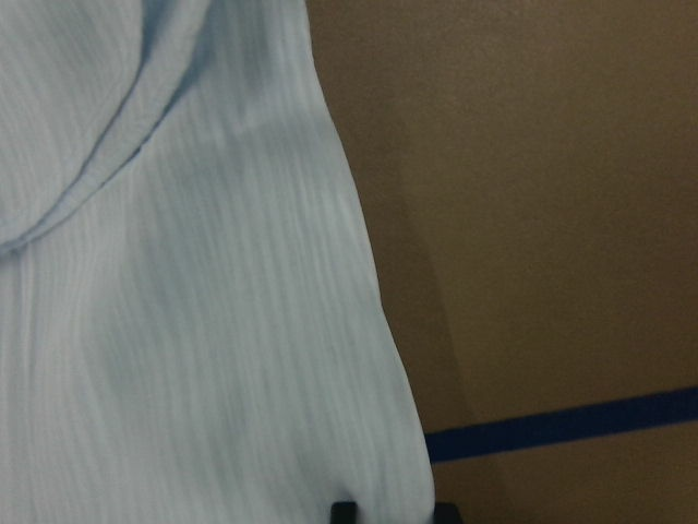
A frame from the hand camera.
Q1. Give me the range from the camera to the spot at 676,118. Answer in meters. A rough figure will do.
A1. 0.15 meters

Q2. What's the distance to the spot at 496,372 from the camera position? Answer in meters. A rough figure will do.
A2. 0.16 meters

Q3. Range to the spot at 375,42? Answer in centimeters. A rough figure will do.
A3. 16 centimeters

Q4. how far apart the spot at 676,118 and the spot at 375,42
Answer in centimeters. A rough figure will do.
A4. 9 centimeters

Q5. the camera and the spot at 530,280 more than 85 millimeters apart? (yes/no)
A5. yes

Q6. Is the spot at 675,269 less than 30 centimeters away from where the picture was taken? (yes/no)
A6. yes

